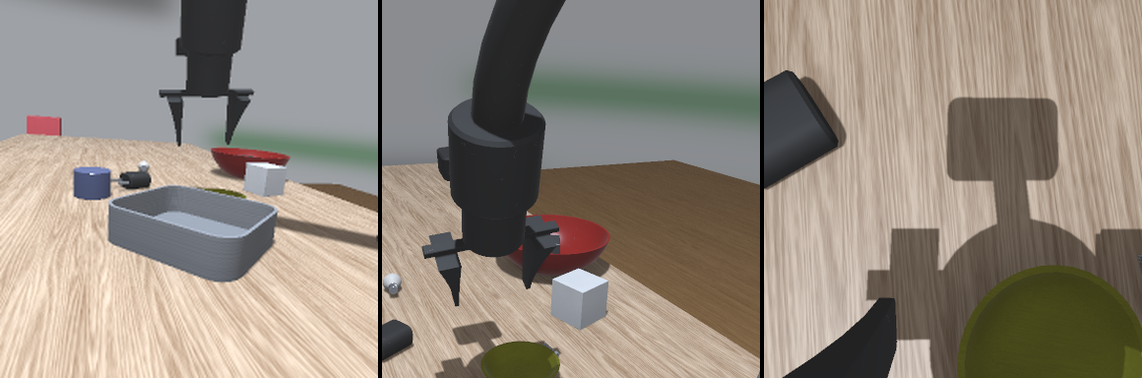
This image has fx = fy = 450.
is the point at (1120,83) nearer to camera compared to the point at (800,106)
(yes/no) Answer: No.
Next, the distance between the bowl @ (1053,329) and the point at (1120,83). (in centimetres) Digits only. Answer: 12.4
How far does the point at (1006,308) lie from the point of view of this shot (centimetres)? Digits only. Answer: 19.6
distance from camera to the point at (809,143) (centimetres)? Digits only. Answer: 18.8
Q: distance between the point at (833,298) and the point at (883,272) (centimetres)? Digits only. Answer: 2.4
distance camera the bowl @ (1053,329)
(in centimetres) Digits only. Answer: 19.8
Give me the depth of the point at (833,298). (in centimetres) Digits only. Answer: 20.2
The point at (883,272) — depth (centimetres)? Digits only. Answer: 20.4
